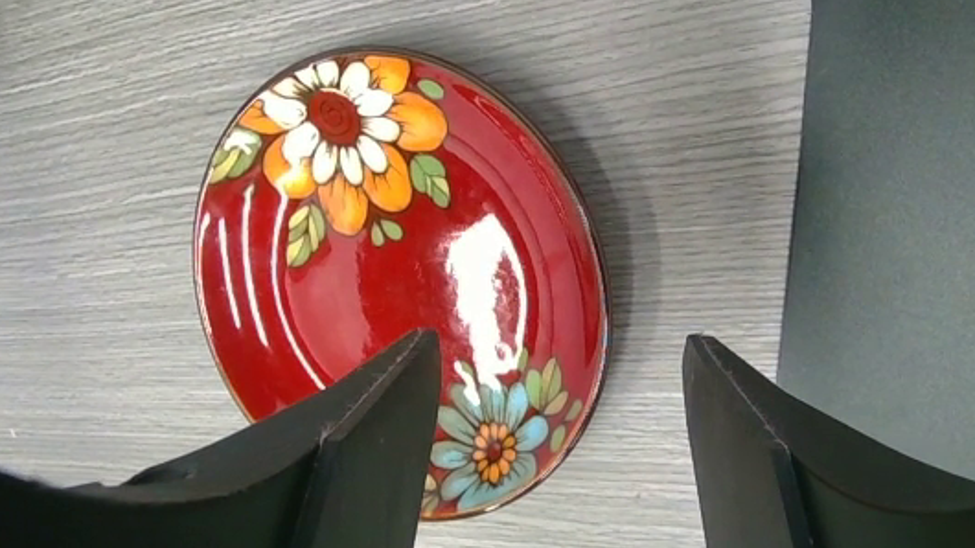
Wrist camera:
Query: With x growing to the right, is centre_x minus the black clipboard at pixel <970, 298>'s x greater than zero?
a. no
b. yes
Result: a
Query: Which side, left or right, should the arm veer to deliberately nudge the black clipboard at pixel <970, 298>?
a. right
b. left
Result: a
